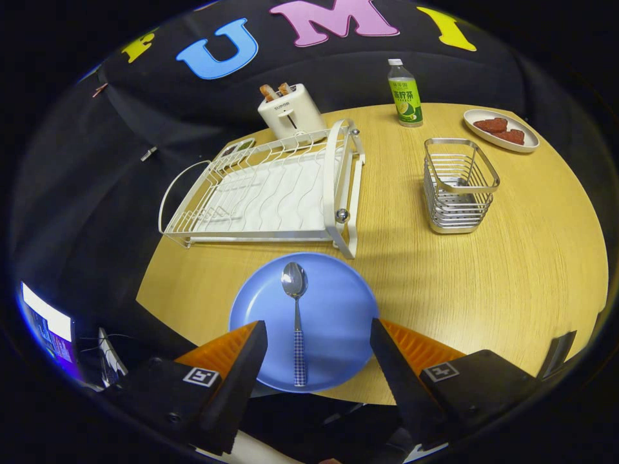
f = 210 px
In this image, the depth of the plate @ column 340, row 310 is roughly 23 centimetres.
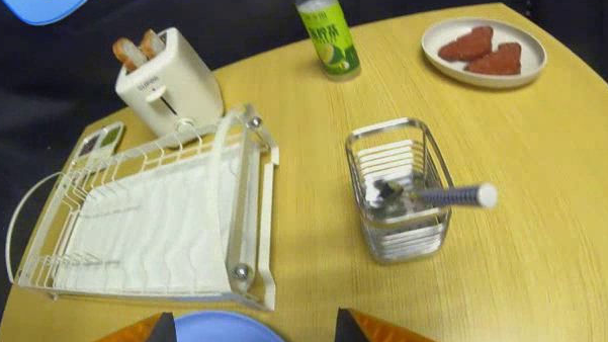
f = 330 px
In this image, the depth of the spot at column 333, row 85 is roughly 52 centimetres.
